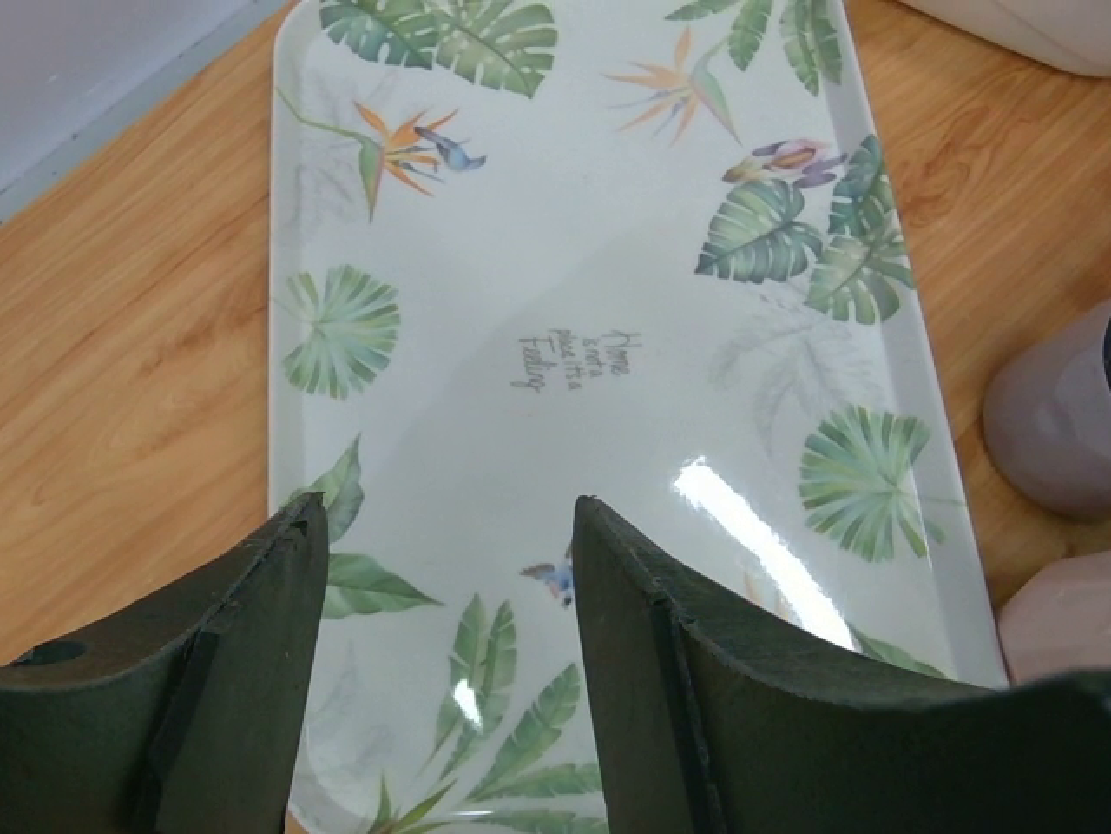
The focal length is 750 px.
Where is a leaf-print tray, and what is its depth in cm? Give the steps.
Position in the image: (573, 263)
Opposite edges: (269, 417), (946, 417)
Apparent size = 946 − 269 = 677 px
Real size ≈ 31.4 cm
Distance from the camera = focal length × real size ÷ apparent size = 750 × 31.4 ÷ 677 = 34.8 cm
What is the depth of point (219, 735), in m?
0.08
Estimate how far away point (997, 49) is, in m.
0.40
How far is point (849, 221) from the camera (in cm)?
37.4
